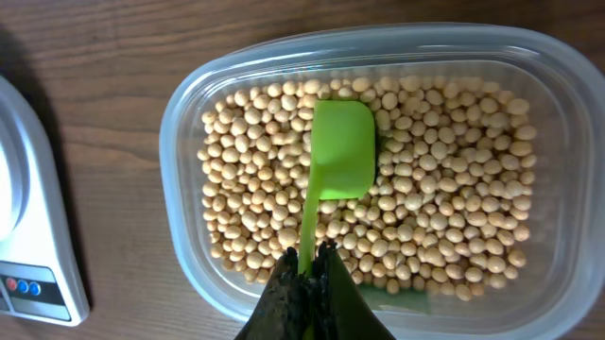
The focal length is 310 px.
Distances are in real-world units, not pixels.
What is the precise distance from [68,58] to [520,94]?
10.95 inches

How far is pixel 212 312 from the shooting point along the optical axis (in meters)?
0.23

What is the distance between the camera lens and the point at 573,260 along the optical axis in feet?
0.33

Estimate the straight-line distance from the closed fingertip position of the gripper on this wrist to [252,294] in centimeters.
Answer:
5.7

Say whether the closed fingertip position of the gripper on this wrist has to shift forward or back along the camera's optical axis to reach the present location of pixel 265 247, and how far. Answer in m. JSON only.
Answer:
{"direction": "forward", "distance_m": 0.049}

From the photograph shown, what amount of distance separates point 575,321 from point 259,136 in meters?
0.13

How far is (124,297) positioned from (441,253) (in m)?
0.25

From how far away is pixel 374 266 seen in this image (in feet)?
0.45

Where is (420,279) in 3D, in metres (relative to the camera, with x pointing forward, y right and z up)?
(0.133, 0.053, -0.048)

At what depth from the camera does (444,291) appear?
0.425 ft

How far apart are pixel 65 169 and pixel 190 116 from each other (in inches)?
7.24

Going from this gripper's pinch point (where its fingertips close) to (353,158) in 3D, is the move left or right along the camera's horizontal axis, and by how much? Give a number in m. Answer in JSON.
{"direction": "right", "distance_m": 0.021}

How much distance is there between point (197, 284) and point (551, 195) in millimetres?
144

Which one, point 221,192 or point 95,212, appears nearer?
point 221,192

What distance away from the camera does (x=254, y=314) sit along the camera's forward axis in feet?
0.21

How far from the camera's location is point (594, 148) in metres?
0.09

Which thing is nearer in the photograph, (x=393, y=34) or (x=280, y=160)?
(x=393, y=34)

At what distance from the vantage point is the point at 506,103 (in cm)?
11.7

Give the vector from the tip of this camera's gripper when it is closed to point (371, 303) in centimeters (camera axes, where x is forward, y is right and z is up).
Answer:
(3.7, 3.1, -2.4)

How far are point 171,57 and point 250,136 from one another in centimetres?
10.6

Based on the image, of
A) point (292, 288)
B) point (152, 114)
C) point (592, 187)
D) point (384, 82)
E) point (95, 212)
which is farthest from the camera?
point (95, 212)

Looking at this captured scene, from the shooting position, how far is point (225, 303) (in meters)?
0.14

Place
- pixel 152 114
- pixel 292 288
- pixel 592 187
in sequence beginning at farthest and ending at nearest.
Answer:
pixel 152 114, pixel 592 187, pixel 292 288

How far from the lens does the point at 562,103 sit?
0.10m

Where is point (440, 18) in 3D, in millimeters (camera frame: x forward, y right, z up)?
(156, 73, 77)

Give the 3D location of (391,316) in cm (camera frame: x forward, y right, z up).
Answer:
(12.5, 3.8, -6.1)

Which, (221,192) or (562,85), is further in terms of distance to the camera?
(221,192)
